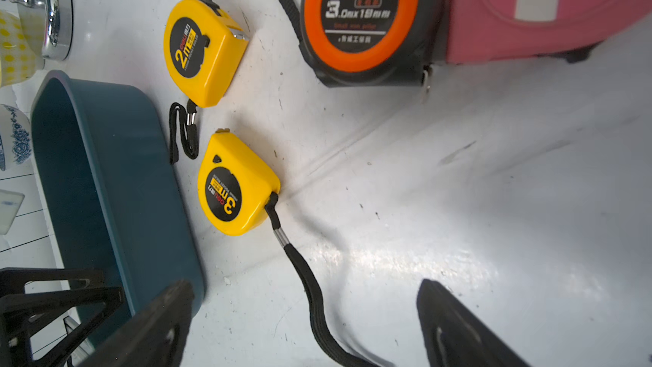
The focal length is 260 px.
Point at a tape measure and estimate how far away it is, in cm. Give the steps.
Location: (204, 45)
Edge pixels: (180, 88), (220, 8)
Apparent size = sqrt((220 - 180)^2 + (88 - 8)^2) = 89 px
Physical size ≈ 5.8 cm
Distance from the camera = focal length * physical size / apparent size = 260 * 5.8 / 89 = 16.9 cm
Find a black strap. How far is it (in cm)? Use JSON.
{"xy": [323, 340], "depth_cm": 15.7}
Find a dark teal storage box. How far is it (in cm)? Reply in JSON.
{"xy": [100, 149], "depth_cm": 19.2}
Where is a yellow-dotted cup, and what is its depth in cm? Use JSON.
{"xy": [19, 62], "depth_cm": 38.2}
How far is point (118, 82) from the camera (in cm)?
28.6
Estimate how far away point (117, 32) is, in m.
0.272
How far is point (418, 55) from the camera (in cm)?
9.2
